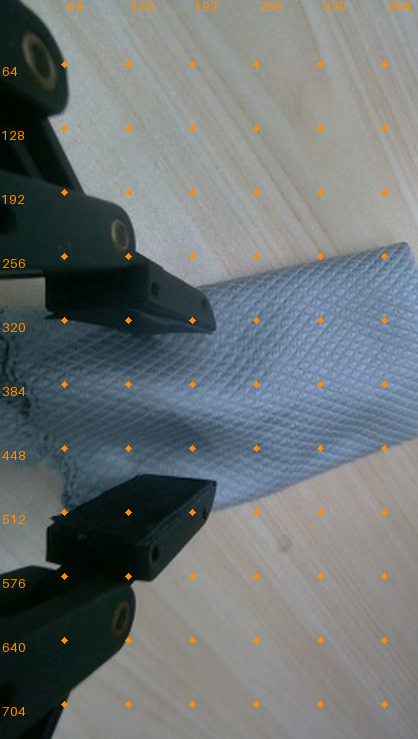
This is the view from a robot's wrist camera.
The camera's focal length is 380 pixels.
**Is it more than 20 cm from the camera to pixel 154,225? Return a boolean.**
false

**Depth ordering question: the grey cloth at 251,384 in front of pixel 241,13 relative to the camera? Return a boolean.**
true

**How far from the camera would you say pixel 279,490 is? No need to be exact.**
~14 cm

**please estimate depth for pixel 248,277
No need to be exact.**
~12 cm

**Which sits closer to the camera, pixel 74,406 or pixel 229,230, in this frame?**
pixel 74,406

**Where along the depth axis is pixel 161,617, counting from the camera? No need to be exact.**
~13 cm

